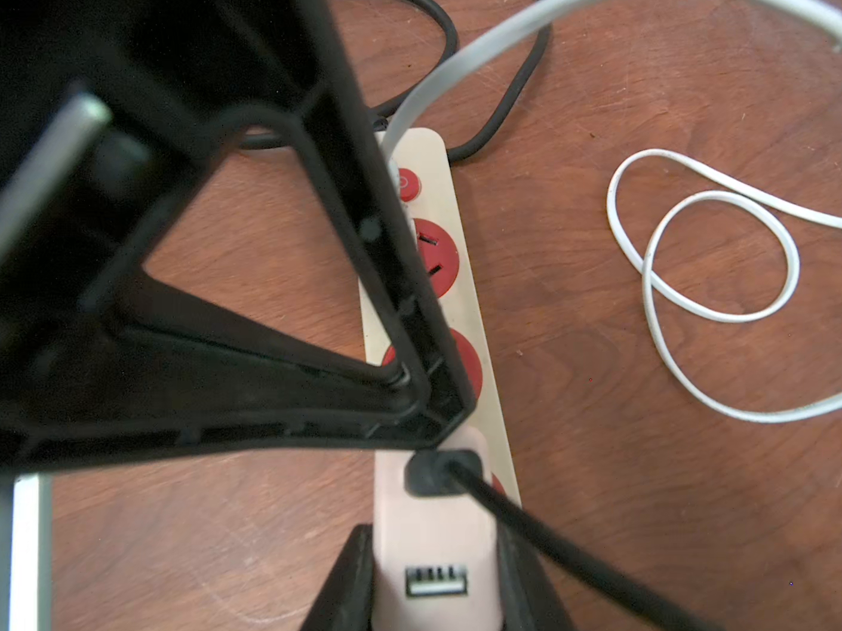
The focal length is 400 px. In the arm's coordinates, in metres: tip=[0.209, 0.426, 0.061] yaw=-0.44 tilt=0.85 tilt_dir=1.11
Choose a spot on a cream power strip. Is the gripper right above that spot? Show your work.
Cream power strip: at (436, 206)
Spot straight below the gripper: (442, 550)
Gap right in the picture ≈ -0.002 m
Gap up in the picture ≈ 0.113 m
Picture right, in the arm's axes = (cos(yaw), sin(yaw)) = (cos(-0.44), sin(-0.44)) = (0.905, -0.426)
Picture up, in the arm's axes = (-sin(yaw), cos(yaw)) = (0.426, 0.905)
Move = gap right × picture right + gap up × picture up = -0.002 × (0.905, -0.426) + 0.113 × (0.426, 0.905) = (0.046, 0.103) m
Target = tip + move = (0.209, 0.426) + (0.046, 0.103) = (0.255, 0.529) m
Distance to move = √(0.046² + 0.103²) = 0.113 m
Lined up (within 0.02 m)? 0.113 ≥ 0.02, so no
